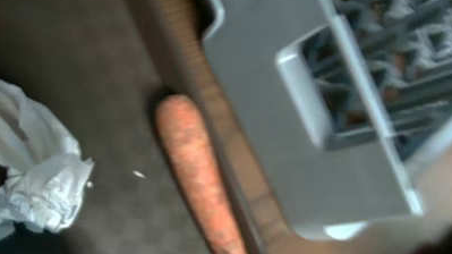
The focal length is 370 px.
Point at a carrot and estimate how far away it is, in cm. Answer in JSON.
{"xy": [178, 118], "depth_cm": 20.9}
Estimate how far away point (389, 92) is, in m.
0.31
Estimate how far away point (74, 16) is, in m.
0.21
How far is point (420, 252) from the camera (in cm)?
34.2
